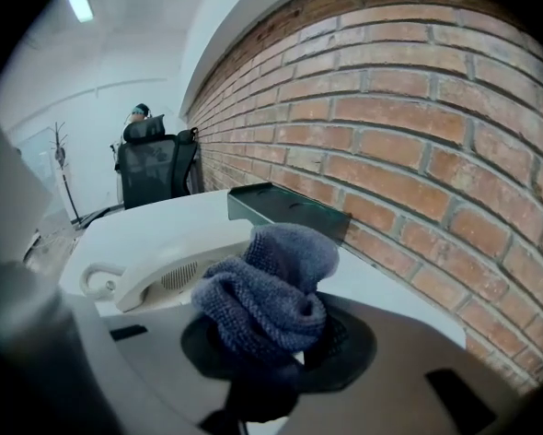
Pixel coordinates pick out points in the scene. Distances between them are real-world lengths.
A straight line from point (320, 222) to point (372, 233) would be 0.106 metres long.
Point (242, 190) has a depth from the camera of 0.340 metres.
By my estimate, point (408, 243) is 0.172 metres from the camera.
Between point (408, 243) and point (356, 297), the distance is 0.128 metres.
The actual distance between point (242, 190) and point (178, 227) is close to 0.185 metres.
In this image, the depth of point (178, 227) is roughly 0.311 metres.
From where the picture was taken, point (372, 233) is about 0.225 metres away.
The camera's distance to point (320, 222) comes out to 0.236 metres.
